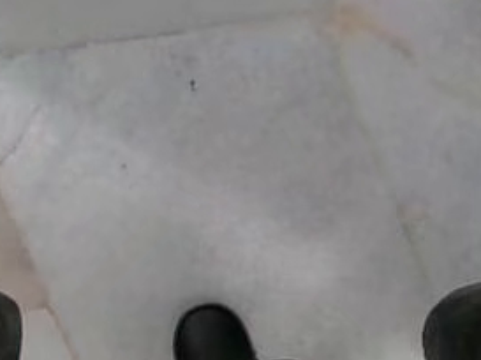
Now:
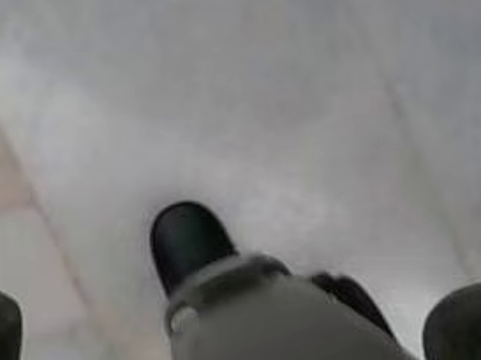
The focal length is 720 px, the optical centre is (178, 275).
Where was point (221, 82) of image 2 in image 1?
[236, 195]
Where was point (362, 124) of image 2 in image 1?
[372, 242]
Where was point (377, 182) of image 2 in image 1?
[385, 299]
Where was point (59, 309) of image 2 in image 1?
out of view
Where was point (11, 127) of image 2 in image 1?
[28, 229]
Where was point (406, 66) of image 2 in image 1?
[417, 188]
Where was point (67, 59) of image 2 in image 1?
[87, 165]
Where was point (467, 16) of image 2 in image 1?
[479, 143]
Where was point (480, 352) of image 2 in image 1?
on the gripper
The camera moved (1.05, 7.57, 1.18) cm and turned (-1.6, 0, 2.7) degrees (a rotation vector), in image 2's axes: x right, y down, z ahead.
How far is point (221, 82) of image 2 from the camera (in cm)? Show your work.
In image 1: (236, 195)
Lens distortion: small
With the camera's turn undone = (236, 195) rotated by (1.6, 0, -2.7) degrees = (232, 172)
Disparity in y = 172 - 82 = 90 px
Pixels from centre = 172 - 275 = -103 px
Depth = (focal length × move down - pixels from centre × move ahead) / disparity = (720 × 7.57 - (-103) × 1.18) / 90 = (5450.4 - (-121.54)) / 90 = 5571.94 / 90 = 61.9 cm
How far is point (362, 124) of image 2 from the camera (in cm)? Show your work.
In image 1: (372, 242)
Lens distortion: small
With the camera's turn undone = (372, 242) rotated by (1.6, 0, -2.7) degrees = (370, 213)
Disparity in y = 213 - 124 = 89 px
Pixels from centre = 213 - 275 = -62 px
Depth = (focal length × move down - pixels from centre × move ahead) / disparity = (720 × 7.57 - (-62) × 1.18) / 89 = (5450.4 - (-73.16)) / 89 = 5523.56 / 89 = 62.1 cm
